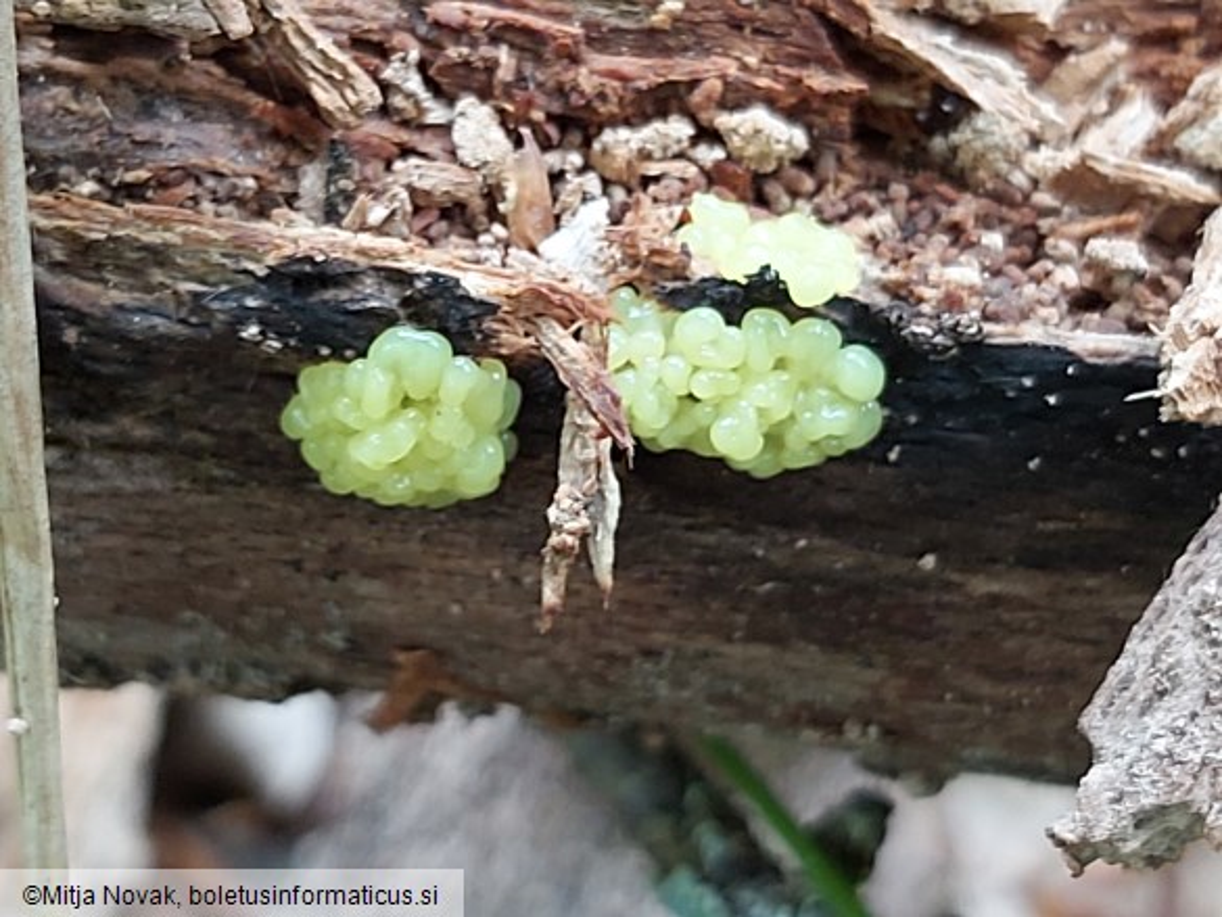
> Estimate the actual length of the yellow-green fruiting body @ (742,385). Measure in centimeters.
1.3 cm or so.
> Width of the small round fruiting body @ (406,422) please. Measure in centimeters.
Around 1.1 cm across.
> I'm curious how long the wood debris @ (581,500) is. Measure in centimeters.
I'd put the wood debris @ (581,500) at 1.4 cm.
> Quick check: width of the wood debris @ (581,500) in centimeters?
I'd say 0.3 cm.
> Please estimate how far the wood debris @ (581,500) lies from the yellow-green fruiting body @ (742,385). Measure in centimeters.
About 0.9 cm.
